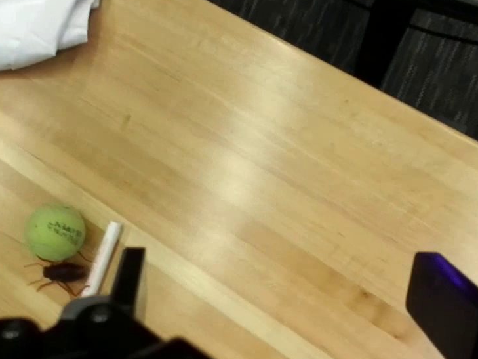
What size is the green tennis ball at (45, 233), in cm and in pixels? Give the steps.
Actual size ≈ 6.2 cm
Opposite edges: (25, 233), (84, 233)
Size in the image = 84 − 25 = 59 px
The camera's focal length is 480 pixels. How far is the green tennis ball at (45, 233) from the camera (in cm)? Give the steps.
Distance = focal length × actual size ÷ size in the image = 480 × 6.2 ÷ 59 = 50.4 cm
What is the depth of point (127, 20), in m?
0.561
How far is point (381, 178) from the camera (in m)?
0.490
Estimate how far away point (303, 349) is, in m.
0.502
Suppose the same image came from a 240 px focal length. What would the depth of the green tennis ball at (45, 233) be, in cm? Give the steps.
Distance = focal length × actual size ÷ size in the image = 240 × 6.2 ÷ 59 = 25.2 cm
